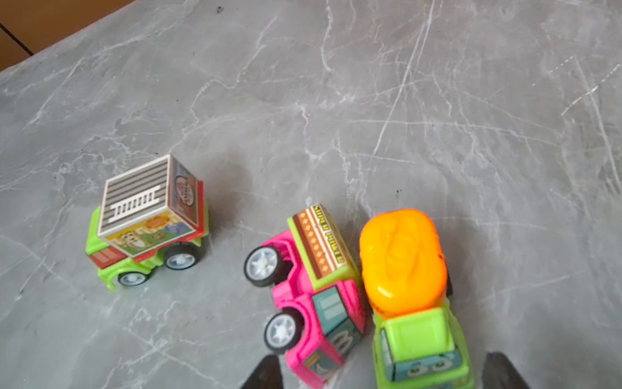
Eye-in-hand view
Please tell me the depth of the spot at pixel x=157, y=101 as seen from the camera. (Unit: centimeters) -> 26.4 cm or so.
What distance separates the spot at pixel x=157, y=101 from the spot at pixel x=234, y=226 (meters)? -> About 0.116 m apart.
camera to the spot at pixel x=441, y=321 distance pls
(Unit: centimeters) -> The camera is 11.0 cm from the spot at pixel x=441, y=321.
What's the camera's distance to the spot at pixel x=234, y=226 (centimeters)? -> The spot at pixel x=234, y=226 sits about 19.3 cm away.
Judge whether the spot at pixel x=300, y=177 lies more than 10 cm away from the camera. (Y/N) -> Y.
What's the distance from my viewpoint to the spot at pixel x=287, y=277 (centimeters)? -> Looks like 14.1 cm.
